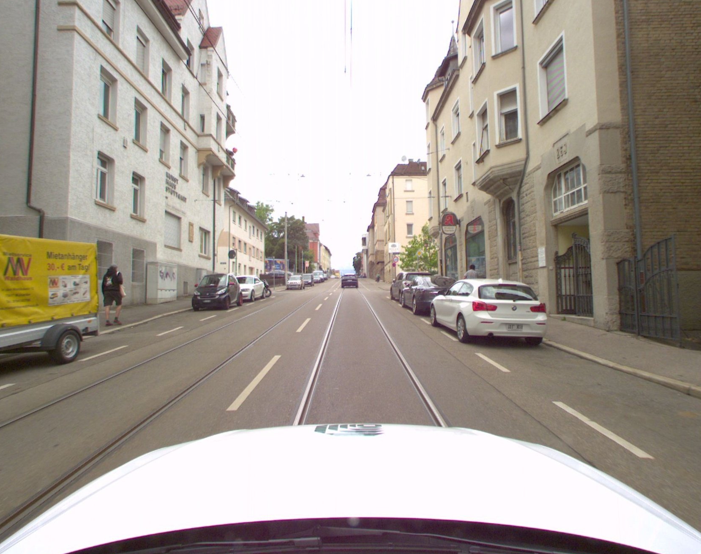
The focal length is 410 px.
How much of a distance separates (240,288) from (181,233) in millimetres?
5653

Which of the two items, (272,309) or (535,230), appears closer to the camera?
(535,230)

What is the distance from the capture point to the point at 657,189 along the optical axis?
32.2ft

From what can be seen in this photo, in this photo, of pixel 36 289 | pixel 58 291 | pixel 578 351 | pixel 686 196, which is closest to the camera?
pixel 36 289

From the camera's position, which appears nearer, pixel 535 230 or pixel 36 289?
pixel 36 289

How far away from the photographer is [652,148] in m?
9.87

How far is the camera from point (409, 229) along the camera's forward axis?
5764 centimetres

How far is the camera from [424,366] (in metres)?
6.63

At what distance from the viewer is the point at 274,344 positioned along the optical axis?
28.6 ft

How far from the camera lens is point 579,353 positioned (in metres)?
8.00

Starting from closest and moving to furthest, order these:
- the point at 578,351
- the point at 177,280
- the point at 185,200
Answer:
the point at 578,351
the point at 177,280
the point at 185,200

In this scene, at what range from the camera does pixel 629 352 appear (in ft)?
24.9

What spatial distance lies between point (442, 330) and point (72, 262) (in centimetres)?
844

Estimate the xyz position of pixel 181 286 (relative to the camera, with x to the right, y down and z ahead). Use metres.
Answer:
(-9.04, 0.49, 21.63)

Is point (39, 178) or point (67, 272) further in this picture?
point (39, 178)

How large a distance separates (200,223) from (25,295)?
62.4 feet

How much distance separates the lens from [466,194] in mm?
20790

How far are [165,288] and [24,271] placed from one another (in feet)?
41.4

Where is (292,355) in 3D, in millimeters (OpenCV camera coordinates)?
(-1092, 1432, 7582)

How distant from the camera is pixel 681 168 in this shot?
9839mm

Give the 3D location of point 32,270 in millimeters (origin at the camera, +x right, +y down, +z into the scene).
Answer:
(-5227, -108, 6607)

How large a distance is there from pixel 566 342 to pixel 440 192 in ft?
62.0

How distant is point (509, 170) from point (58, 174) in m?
15.0
